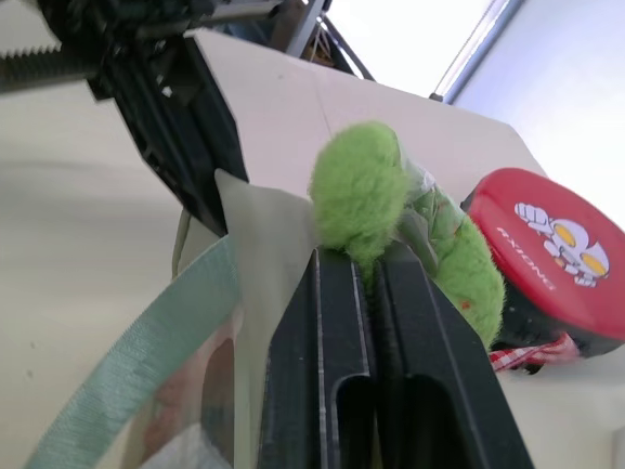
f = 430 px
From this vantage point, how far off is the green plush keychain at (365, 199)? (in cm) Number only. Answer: 8.1
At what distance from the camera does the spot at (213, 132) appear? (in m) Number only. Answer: 0.150
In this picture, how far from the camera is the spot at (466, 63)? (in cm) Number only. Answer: 118.3
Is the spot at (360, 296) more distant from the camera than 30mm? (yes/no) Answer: yes
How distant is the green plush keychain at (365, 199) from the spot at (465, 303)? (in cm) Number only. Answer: 4.1
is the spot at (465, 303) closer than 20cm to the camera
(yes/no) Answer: yes
